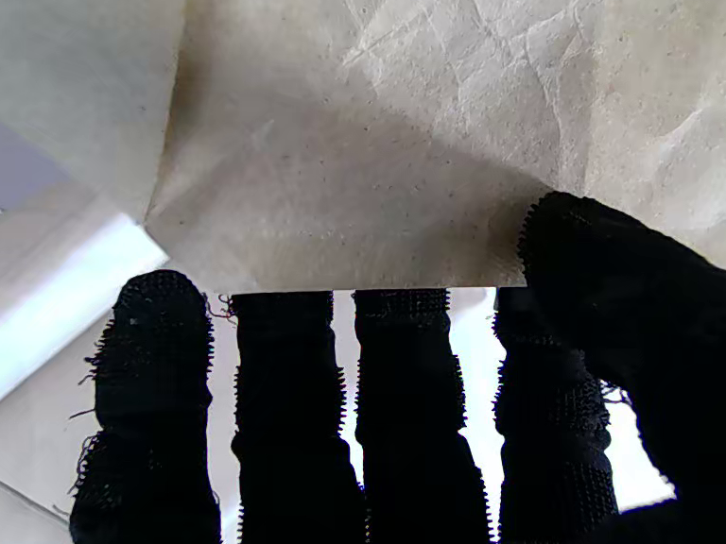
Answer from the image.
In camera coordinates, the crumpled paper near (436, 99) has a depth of 0.086 metres.
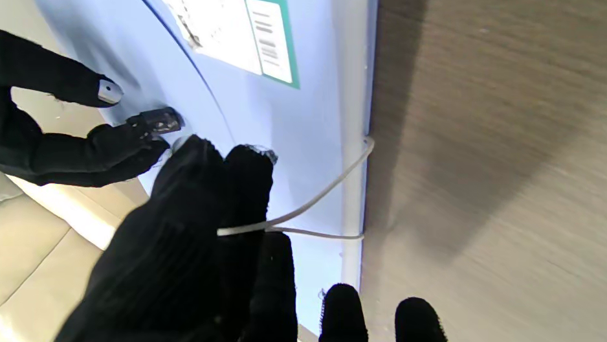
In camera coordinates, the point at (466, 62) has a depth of 0.121 metres.
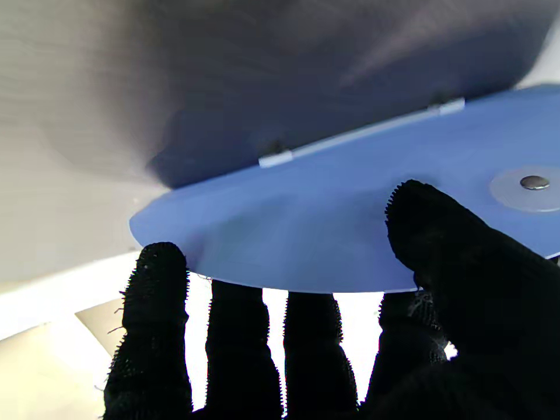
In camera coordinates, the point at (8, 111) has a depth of 0.111 metres.
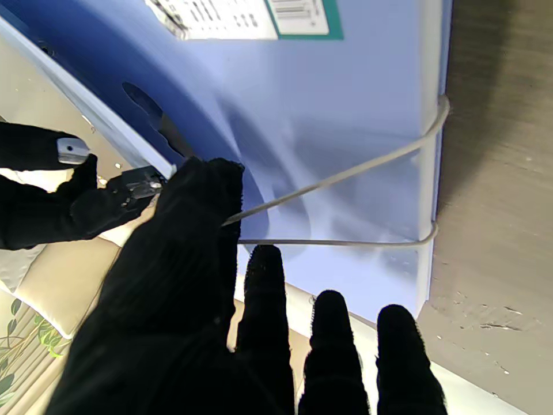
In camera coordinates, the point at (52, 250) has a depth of 0.725 metres.
